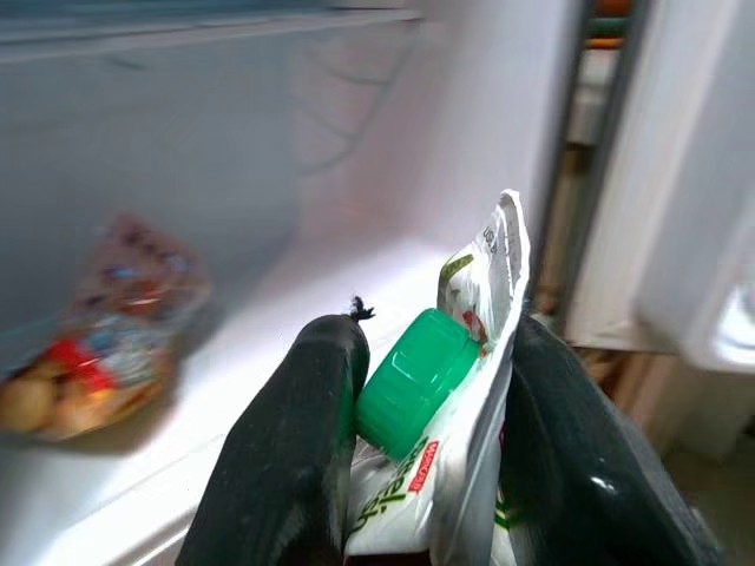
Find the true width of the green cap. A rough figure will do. 12 mm
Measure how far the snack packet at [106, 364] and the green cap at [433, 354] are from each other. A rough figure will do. 203 mm
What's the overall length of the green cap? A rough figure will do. 25 mm
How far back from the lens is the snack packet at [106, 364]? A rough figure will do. 226 mm
